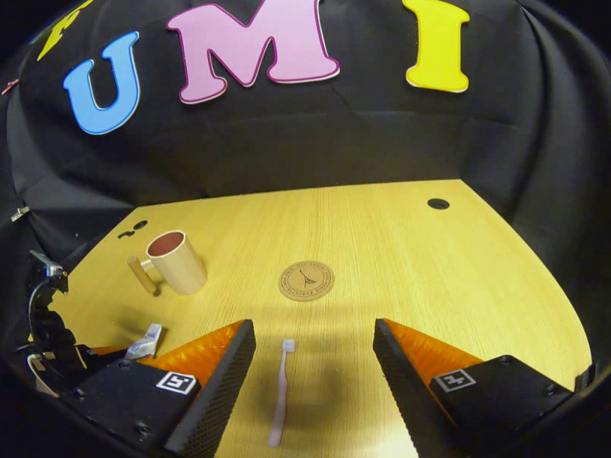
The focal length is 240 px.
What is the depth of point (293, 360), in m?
0.25
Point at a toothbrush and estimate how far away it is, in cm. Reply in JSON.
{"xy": [281, 393], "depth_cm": 20.6}
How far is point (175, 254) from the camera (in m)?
0.32
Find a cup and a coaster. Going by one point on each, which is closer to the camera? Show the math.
Cup: pixel (176, 263), depth ~ 32.6 cm
Coaster: pixel (306, 281), depth ~ 36.5 cm
Comparison: 32.6 < 36.5
Closer to the camera: cup
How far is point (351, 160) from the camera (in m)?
0.56
